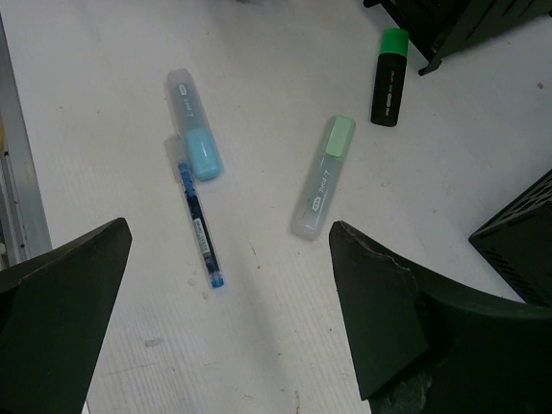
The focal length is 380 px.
> If the image were flipped so that left becomes right, which side of the light green highlighter at pixel (313, 206) would the blue highlighter at pixel (193, 127) be on, left or right?
right
> After trading the spots of the light green highlighter at pixel (313, 206) and the blue highlighter at pixel (193, 127), which way would the blue highlighter at pixel (193, 127) have moved in the picture, right or left?
right
